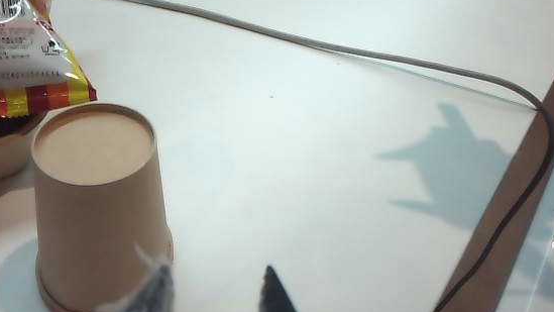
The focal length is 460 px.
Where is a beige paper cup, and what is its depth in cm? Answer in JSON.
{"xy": [98, 189], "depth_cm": 19.1}
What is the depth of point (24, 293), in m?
0.249
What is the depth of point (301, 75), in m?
0.445
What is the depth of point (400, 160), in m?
0.372
